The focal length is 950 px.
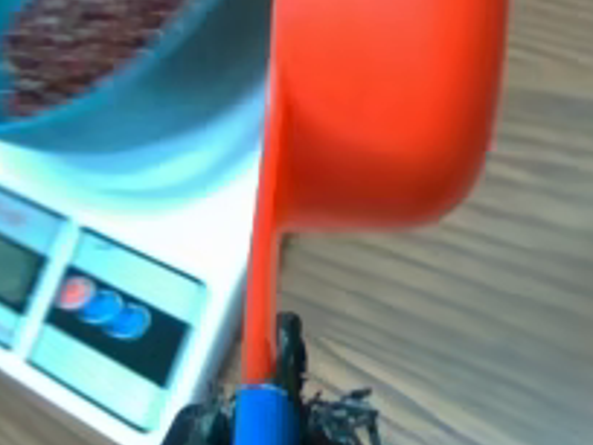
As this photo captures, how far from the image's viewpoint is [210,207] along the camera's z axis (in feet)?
1.12

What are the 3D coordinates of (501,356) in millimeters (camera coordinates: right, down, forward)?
(65, 42, 306)

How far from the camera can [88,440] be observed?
14.21 inches

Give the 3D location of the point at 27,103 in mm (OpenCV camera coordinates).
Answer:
(-101, -45, 350)

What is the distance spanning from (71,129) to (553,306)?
0.16m

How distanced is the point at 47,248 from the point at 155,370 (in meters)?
0.07

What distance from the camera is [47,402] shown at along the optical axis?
0.37 m

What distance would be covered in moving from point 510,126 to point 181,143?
0.382ft

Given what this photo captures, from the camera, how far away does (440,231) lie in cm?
32.9

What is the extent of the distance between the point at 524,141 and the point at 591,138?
2.2cm

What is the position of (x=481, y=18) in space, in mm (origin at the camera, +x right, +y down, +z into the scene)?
(21, -23, 106)

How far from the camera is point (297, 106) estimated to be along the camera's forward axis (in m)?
0.10

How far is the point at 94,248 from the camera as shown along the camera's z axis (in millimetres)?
363

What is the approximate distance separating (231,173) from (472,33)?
0.24 meters

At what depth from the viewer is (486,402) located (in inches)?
11.96

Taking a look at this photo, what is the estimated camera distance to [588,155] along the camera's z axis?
1.036 ft

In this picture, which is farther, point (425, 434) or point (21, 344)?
point (21, 344)

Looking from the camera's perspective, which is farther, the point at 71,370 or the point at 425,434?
the point at 71,370

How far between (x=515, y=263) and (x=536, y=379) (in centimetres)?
3.8

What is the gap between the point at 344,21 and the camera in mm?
103
